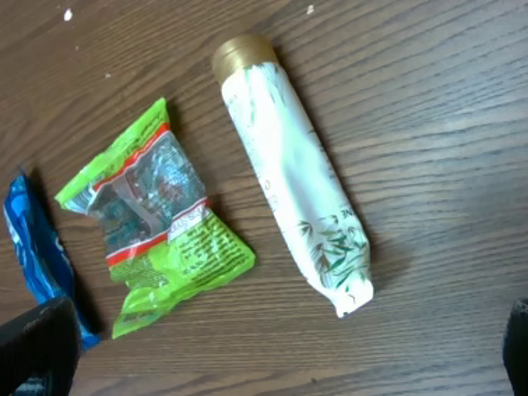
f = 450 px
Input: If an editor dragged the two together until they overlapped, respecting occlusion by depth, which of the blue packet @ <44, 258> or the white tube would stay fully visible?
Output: The white tube.
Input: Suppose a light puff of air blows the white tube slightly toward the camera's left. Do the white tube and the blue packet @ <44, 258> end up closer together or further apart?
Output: Closer together.
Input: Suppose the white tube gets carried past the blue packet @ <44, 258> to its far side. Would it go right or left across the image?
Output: Left.
